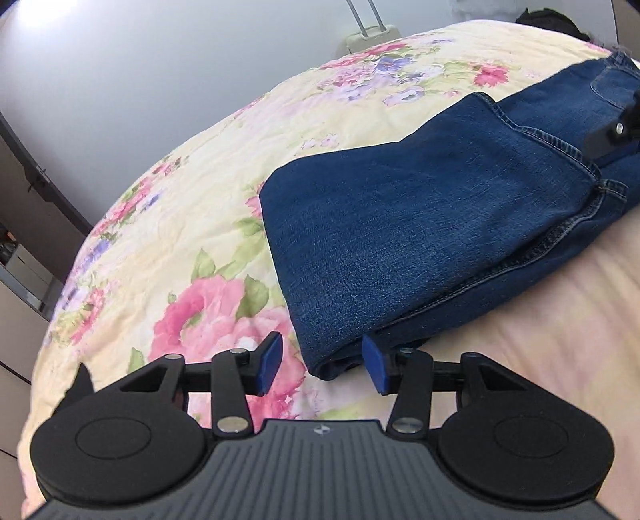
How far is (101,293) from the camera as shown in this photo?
0.435 meters

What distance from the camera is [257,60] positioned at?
153.4 centimetres

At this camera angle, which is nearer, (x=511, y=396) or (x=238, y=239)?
(x=511, y=396)

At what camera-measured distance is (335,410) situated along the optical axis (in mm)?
172

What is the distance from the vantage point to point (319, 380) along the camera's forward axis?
189 mm

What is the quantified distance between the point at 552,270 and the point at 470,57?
1.776 ft

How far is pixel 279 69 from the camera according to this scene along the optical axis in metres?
1.603

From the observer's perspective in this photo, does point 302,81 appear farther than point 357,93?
Yes

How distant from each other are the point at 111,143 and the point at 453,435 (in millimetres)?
2332

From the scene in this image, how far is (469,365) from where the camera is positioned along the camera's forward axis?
0.086 meters

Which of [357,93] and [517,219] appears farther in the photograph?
[357,93]

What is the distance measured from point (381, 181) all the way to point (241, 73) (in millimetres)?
1858

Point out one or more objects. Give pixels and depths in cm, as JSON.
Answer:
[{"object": "suitcase", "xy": [368, 31], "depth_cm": 144.7}, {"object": "floral bedspread", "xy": [192, 223], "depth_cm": 42.2}]

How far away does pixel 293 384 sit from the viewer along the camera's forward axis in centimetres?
19.5

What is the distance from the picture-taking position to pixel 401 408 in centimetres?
6.7

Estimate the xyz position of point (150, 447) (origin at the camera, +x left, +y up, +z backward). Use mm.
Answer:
(36, -38, -47)

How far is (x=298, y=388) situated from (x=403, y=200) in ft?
0.488

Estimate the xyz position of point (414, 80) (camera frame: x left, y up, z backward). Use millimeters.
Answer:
(-173, 344, -458)
